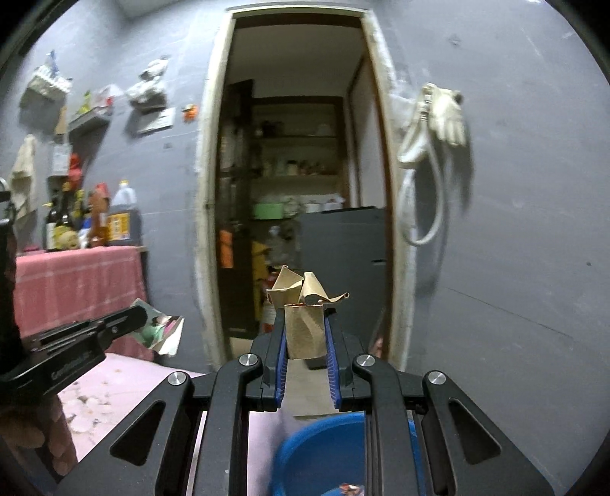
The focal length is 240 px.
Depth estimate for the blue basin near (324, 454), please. Depth: 33.8 centimetres.
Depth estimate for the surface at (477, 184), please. Depth: 50.5 centimetres.
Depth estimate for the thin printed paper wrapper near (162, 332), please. Depth: 16.6 centimetres.
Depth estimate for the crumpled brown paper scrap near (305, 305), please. Depth: 11.5 centimetres.
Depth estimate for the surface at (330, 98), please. Depth: 189.8 centimetres.
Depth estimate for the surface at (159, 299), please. Depth: 74.7 centimetres.
